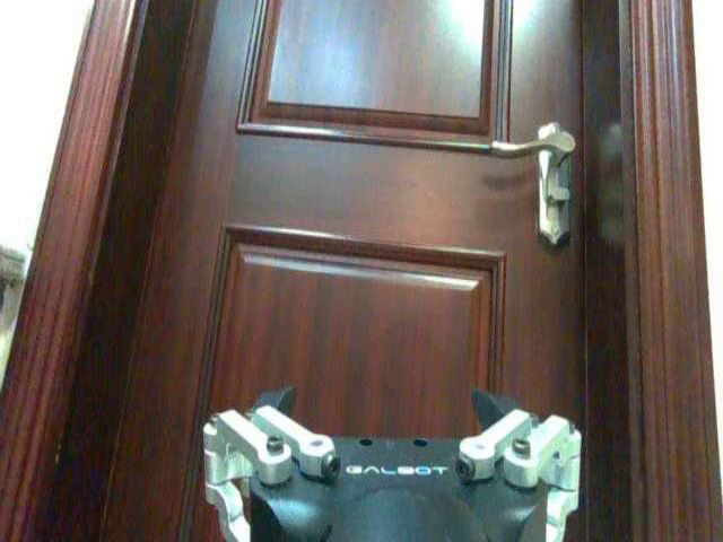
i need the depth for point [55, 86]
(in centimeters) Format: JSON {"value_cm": 50.6}
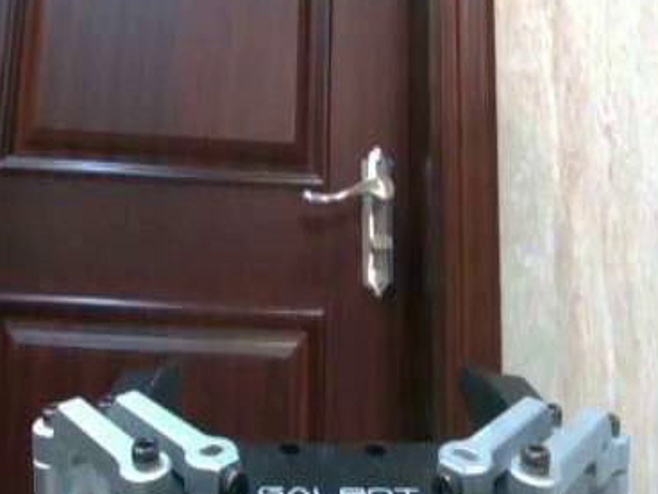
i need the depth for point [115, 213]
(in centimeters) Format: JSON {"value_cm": 73.7}
